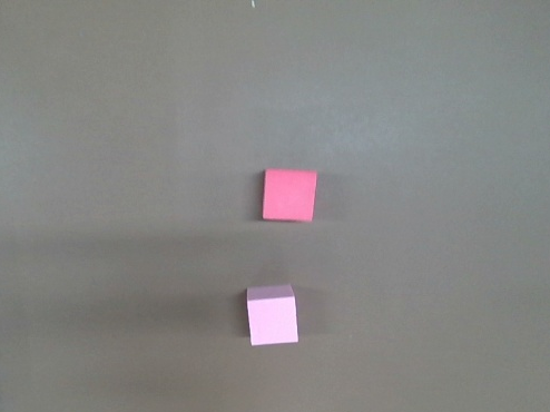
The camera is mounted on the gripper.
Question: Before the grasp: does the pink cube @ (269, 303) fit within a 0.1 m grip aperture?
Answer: Yes.

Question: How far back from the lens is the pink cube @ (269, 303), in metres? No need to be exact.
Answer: 0.54

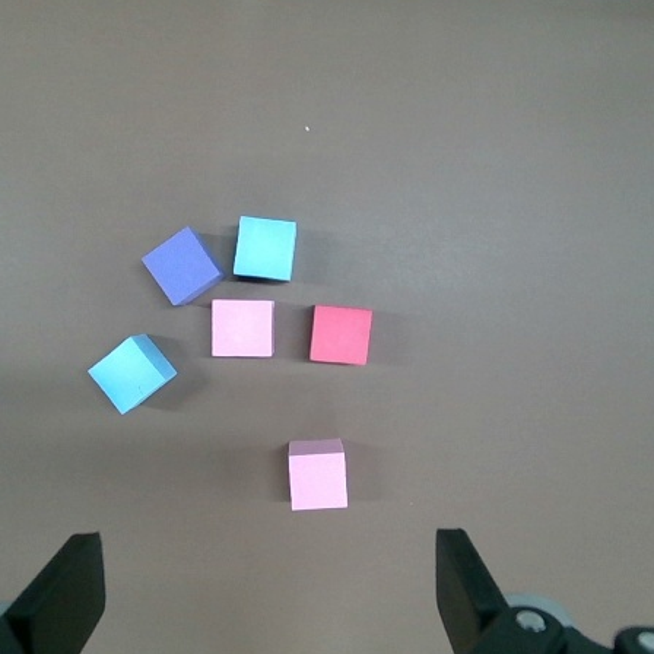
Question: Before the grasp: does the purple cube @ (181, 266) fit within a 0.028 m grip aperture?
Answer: No.

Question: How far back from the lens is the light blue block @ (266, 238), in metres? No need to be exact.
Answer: 0.59

